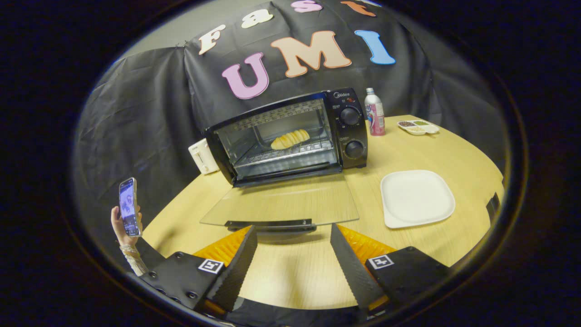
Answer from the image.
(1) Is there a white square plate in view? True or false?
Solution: True.
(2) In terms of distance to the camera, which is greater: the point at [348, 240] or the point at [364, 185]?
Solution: The point at [364, 185].
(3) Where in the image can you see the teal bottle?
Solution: Not visible.
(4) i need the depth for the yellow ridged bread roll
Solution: 36.6 cm.
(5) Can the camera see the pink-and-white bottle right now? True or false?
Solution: True.
